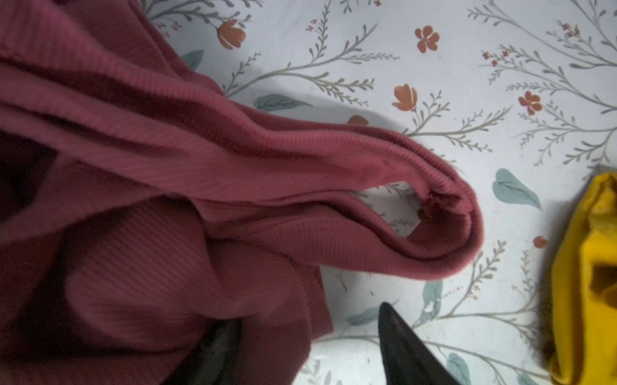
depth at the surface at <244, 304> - 7.5 centimetres.
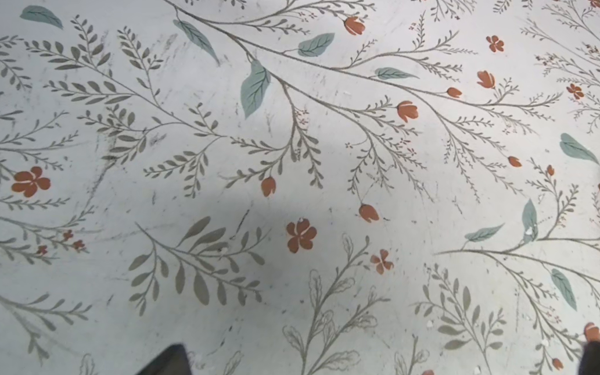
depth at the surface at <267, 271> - 20.7 centimetres.
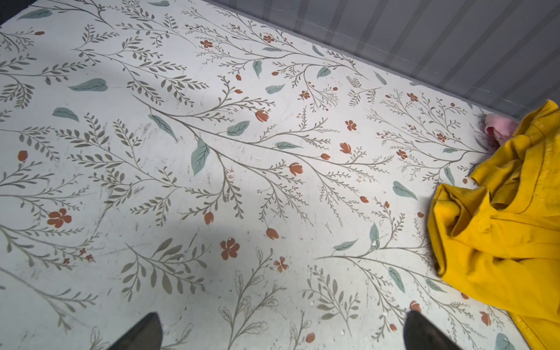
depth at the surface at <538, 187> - 27.2 centimetres.
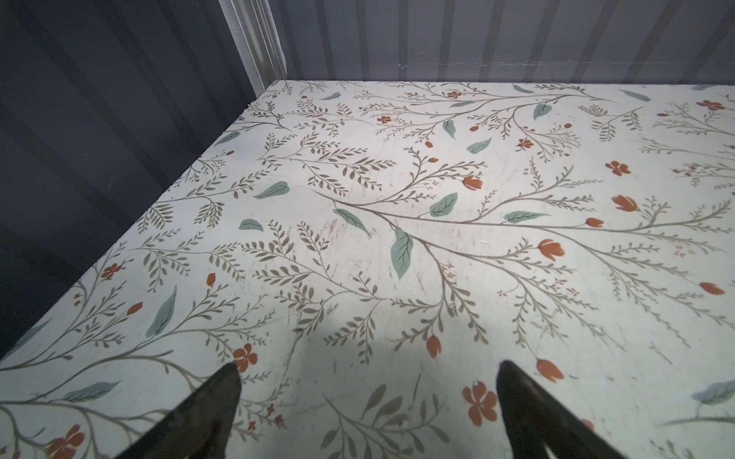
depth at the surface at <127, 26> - 23.8 centimetres.
